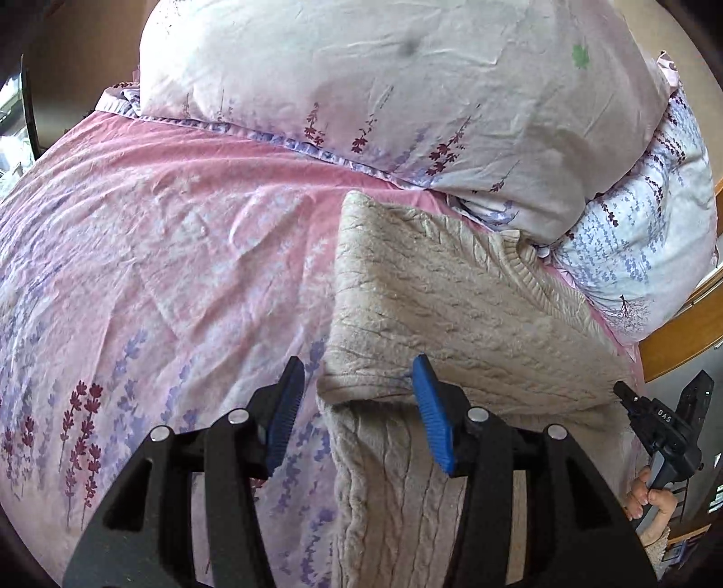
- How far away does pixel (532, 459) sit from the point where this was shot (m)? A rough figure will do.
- 0.06m
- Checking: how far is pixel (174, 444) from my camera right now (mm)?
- 61mm
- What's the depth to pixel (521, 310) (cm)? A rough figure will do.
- 20cm
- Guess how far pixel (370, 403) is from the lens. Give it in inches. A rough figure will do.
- 5in
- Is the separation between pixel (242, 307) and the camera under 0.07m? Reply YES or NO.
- NO
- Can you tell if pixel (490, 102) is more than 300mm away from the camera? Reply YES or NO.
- NO
